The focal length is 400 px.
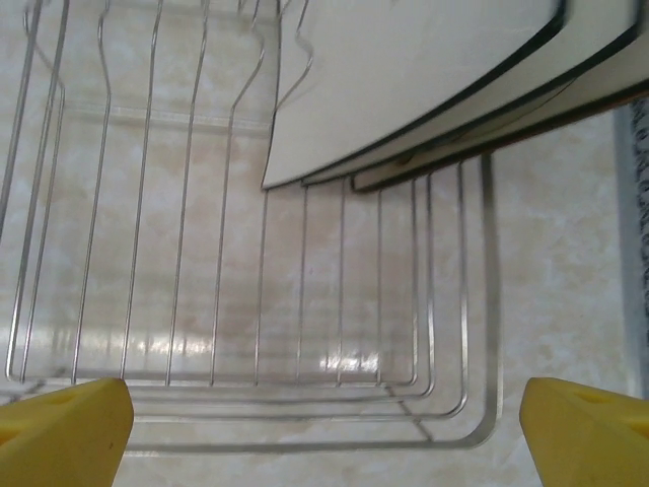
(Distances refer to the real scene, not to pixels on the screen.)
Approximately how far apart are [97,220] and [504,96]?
11.39 inches

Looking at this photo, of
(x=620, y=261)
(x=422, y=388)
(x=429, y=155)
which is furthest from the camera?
(x=620, y=261)

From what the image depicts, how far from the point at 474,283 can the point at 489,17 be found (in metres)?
0.232

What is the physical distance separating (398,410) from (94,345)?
0.236m

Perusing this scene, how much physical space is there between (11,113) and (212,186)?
0.537ft

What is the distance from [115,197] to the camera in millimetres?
310

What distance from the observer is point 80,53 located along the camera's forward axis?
32.3cm

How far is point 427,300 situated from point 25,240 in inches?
12.45

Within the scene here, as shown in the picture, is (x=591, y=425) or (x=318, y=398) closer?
(x=591, y=425)

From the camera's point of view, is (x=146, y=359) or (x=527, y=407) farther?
(x=146, y=359)

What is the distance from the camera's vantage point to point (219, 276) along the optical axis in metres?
0.313

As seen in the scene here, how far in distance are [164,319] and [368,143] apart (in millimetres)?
202

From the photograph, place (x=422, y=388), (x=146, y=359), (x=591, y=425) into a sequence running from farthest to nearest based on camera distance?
(x=422, y=388) > (x=146, y=359) > (x=591, y=425)

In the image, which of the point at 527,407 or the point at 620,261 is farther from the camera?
the point at 620,261

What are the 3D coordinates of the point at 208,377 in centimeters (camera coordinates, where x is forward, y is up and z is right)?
(29.9, -9.8, -8.8)

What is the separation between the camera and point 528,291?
0.352 metres

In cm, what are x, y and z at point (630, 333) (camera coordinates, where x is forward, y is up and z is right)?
(36.5, -7.9, 28.3)

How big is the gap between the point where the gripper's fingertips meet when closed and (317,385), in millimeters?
229

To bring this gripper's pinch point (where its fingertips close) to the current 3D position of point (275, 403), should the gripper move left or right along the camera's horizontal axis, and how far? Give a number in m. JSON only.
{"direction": "left", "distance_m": 0.038}

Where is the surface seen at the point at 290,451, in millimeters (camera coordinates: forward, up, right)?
(300, -154, -26)

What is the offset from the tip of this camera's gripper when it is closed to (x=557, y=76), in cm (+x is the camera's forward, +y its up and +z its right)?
(5.9, 10.1, 8.9)

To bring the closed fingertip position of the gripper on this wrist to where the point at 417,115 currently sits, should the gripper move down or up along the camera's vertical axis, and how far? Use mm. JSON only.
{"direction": "up", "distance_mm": 97}

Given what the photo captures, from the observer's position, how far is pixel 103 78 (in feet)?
1.060

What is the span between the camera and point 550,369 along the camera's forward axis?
0.344 meters

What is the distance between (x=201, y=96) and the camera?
0.333 meters

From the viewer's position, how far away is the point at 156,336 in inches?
11.76

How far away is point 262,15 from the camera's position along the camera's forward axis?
35.4 cm
